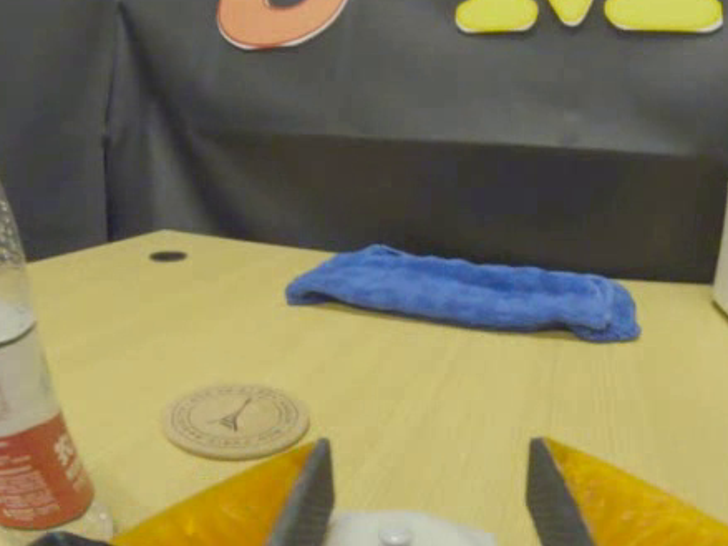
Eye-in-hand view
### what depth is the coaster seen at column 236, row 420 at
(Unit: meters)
0.30

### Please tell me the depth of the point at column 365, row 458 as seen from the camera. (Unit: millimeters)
273

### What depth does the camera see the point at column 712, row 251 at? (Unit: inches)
21

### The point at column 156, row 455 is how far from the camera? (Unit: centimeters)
27

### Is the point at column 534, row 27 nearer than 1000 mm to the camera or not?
yep

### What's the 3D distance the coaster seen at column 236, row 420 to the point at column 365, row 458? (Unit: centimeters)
8

